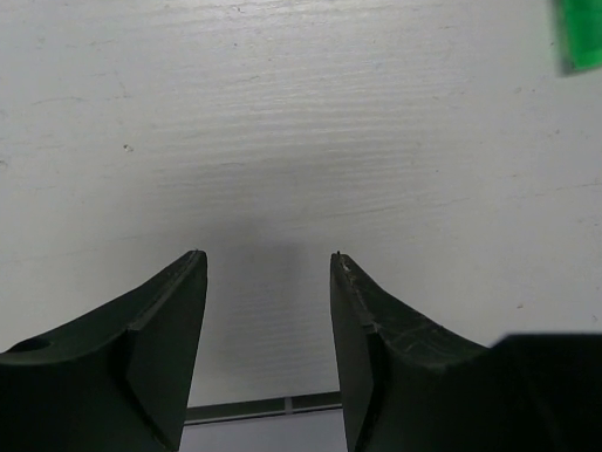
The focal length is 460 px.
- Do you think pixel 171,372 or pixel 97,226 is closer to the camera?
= pixel 171,372
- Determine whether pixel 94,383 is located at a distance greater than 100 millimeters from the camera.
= No
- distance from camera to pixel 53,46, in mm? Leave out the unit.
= 172
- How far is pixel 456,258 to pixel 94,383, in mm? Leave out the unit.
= 178
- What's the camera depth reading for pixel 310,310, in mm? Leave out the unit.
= 217
